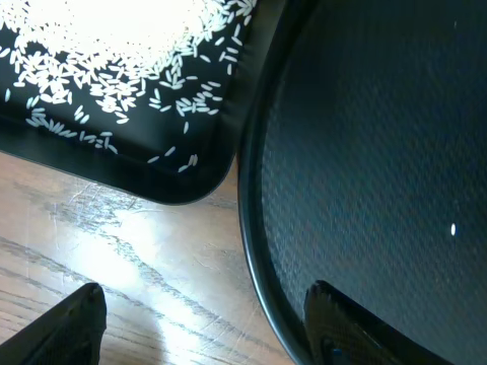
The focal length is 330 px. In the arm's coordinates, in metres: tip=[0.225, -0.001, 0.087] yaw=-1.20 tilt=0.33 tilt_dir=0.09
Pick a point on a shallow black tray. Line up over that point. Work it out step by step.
Shallow black tray: pixel (174, 188)
Spot straight below the gripper: (187, 216)
Gap right in the image: about -0.009 m
Gap up in the image: about 0.019 m
Image right, in the arm's axes = (cos(yaw), sin(yaw)) = (cos(-1.20), sin(-1.20)) = (0.362, -0.932)
Image up, in the arm's axes = (-sin(yaw), cos(yaw)) = (0.932, 0.362)
Move = gap right * image right + gap up * image up = -0.009 * (0.362, -0.932) + 0.019 * (0.932, 0.362) = (0.014, 0.015) m
Target = tip + move = (0.225, -0.001) + (0.014, 0.015) = (0.239, 0.014) m
Distance to move = sqrt(0.014^2 + 0.015^2) = 0.021 m
Already lined up (within 0.02 m)? 0.021 >= 0.02, so no
